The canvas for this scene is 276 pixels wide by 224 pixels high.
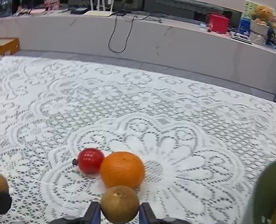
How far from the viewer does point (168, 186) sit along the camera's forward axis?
0.882 ft

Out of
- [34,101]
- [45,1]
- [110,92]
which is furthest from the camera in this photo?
[45,1]

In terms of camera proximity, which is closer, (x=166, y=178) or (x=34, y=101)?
(x=166, y=178)

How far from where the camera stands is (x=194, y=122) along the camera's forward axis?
0.392 meters

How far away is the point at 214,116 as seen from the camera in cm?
41.7

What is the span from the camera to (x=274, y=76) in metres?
1.548

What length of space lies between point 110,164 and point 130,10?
5.889 ft

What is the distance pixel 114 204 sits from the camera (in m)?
0.135

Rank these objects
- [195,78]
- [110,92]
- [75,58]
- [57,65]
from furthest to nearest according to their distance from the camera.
1. [75,58]
2. [195,78]
3. [57,65]
4. [110,92]

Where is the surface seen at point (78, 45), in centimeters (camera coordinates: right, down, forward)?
(-44.6, -52.5, 177.7)

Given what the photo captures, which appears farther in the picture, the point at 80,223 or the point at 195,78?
the point at 195,78

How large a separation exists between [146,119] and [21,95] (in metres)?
0.242

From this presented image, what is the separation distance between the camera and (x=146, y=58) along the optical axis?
1722mm

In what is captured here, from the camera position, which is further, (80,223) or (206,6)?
(206,6)

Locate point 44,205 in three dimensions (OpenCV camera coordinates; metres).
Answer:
(-0.099, 0.097, 0.227)

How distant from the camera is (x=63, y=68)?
1.760 ft

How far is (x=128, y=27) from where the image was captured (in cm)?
163.7

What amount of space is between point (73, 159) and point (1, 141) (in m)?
0.126

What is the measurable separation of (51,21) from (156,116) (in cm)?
165.9

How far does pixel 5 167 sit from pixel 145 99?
0.874 feet

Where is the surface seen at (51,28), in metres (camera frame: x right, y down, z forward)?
(-0.660, -0.679, 1.741)

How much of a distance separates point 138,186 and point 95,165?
0.180 ft

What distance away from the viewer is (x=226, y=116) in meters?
0.421
